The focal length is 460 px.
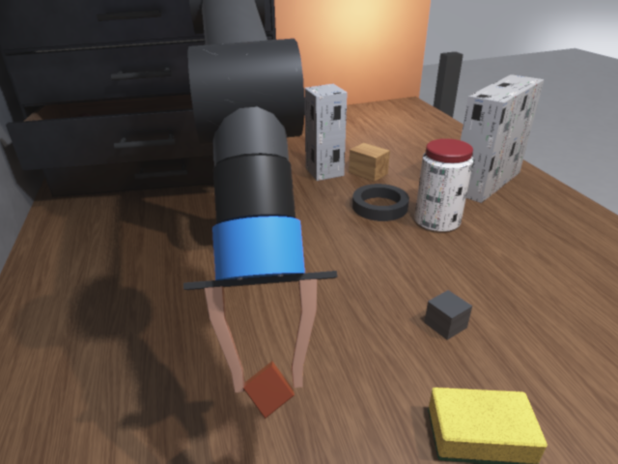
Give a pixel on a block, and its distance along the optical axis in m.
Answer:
(447, 314), 0.607 m

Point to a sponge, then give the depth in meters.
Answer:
(485, 426), 0.475 meters

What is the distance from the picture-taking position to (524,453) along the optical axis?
468 mm

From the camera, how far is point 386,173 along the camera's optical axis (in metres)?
1.04

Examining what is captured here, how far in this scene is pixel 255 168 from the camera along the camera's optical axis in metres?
0.38

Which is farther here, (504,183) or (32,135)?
(504,183)

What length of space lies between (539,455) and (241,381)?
30.8 centimetres

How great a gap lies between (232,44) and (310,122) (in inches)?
23.05

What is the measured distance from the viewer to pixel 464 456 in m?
0.48

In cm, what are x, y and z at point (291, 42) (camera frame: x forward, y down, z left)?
(40.2, -16.6, 1.6)

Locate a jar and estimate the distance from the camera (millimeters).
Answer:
(443,184), 785 millimeters

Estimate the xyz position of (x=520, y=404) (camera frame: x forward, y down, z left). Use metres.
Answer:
(0.497, 0.179, -0.218)

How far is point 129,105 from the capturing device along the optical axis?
1.08m

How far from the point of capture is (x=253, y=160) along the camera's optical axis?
0.38 meters

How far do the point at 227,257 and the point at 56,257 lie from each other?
563 millimetres

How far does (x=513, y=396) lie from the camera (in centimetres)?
50.5

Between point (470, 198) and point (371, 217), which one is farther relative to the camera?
point (470, 198)

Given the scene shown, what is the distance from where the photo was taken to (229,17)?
469mm

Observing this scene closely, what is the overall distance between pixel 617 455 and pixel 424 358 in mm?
207

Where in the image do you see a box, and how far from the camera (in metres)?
(324, 130), 0.962 metres

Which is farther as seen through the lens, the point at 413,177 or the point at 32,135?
the point at 413,177
